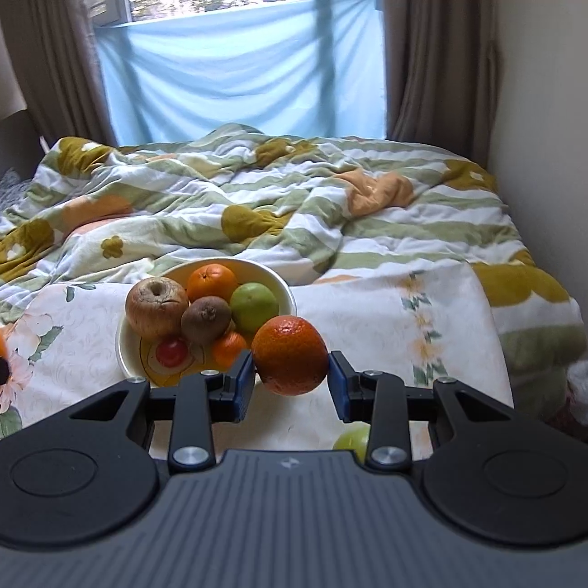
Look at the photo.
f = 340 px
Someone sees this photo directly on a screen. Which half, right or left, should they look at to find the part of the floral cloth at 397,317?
right
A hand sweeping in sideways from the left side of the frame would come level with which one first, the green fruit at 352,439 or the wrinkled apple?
the wrinkled apple
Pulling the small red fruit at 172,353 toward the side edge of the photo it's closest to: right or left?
left
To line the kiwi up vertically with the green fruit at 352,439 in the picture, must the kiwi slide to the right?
yes
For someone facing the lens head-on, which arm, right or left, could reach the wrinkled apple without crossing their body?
right
